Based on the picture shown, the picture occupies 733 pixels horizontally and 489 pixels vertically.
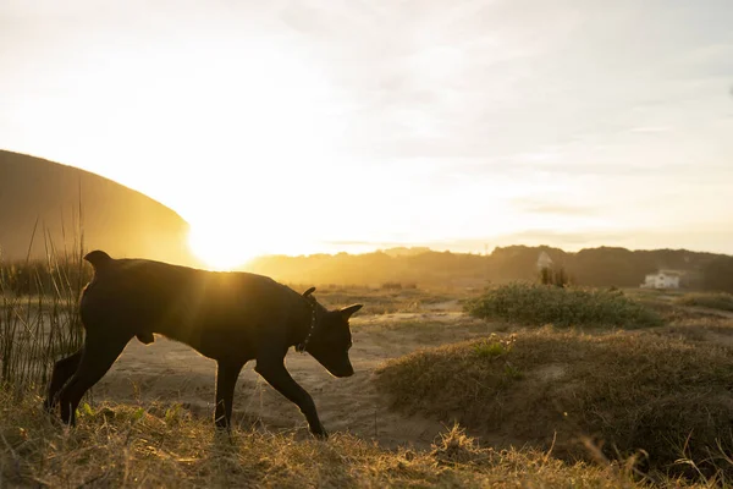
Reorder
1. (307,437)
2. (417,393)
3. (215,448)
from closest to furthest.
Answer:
1. (215,448)
2. (307,437)
3. (417,393)

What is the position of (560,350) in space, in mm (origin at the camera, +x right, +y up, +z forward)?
(2825, -1542, 8219)

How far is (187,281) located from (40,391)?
2.26 meters

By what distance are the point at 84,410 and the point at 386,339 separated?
930 centimetres

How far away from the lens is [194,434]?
4.84m

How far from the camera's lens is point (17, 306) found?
625 cm

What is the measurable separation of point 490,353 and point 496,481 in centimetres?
473

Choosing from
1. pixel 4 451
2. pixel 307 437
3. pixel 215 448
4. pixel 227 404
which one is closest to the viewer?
pixel 4 451

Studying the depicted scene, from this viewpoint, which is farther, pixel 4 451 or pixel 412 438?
pixel 412 438

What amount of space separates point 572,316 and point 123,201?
15721mm

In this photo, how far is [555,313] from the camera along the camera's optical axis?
50.9 feet

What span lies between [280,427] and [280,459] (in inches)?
133

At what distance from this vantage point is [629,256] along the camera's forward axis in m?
63.2

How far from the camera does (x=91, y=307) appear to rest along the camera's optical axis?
462 cm

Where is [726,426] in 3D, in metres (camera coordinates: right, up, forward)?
(3.80, -1.92, 5.95)

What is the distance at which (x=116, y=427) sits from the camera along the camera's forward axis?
467 centimetres

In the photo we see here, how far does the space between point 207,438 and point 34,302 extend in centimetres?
1530

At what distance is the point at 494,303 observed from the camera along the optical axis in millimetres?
16984

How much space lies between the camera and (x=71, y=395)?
4.48m

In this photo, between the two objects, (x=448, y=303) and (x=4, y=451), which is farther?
(x=448, y=303)

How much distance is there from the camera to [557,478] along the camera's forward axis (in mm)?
3613

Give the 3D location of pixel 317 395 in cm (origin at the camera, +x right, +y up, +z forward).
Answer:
(-73, -224, 836)

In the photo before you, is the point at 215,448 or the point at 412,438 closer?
the point at 215,448
